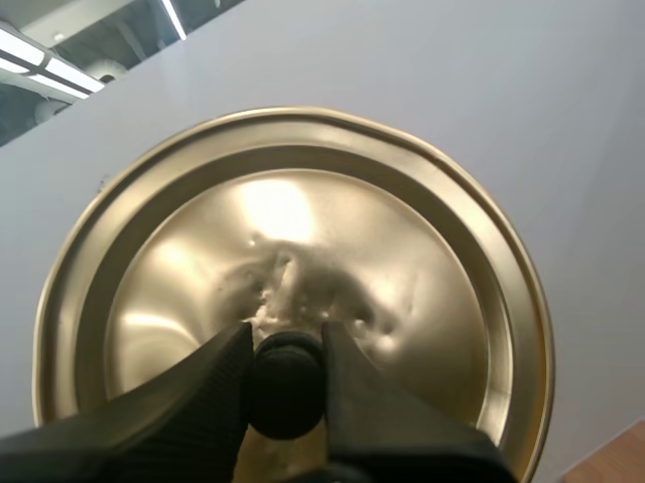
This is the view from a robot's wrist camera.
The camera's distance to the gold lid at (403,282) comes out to 13.7 centimeters.
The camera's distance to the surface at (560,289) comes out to 52.0 centimeters.
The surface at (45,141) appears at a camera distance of 46.4 centimeters.
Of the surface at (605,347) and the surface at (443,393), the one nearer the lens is the surface at (443,393).
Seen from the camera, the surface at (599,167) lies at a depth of 49.5 centimeters.
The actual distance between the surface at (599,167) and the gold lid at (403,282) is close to 49.0 centimeters.
